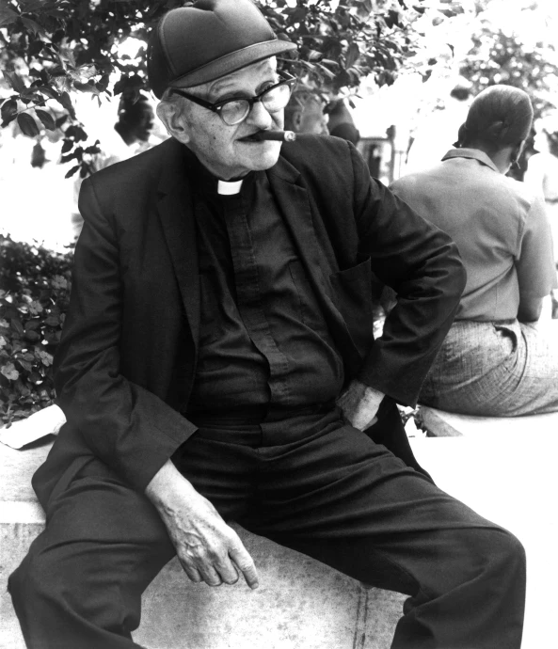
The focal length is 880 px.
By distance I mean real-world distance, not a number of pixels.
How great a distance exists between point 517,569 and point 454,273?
2.72ft

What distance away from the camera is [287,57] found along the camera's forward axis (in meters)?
3.52

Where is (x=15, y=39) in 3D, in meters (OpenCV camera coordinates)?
(-1.14, -1.24, 3.80)

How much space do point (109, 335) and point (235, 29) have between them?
809mm

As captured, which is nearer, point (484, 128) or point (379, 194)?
point (379, 194)

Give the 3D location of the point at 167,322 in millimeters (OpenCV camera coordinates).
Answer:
(-276, -6, 2178)

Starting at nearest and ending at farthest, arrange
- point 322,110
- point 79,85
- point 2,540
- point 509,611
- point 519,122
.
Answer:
point 509,611 < point 2,540 < point 79,85 < point 519,122 < point 322,110

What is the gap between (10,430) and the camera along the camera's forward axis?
2.95m

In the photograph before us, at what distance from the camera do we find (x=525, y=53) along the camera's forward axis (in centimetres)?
579

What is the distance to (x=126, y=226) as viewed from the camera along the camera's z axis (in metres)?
2.17

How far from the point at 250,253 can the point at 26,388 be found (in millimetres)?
1927

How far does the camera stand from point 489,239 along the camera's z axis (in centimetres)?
342

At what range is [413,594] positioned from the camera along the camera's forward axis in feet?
6.56

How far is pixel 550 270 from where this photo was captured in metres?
3.55

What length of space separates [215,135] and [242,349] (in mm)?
536

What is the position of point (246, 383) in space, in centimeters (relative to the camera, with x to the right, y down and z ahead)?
(-8, 15, 219)

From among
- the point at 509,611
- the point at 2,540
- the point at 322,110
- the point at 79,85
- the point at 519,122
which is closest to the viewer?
the point at 509,611

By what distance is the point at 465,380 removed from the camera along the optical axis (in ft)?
11.4

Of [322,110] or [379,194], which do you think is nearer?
[379,194]

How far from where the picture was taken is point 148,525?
79.0 inches

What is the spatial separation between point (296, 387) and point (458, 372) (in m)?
1.43

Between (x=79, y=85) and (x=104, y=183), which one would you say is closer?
(x=104, y=183)

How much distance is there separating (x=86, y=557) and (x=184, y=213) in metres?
0.88
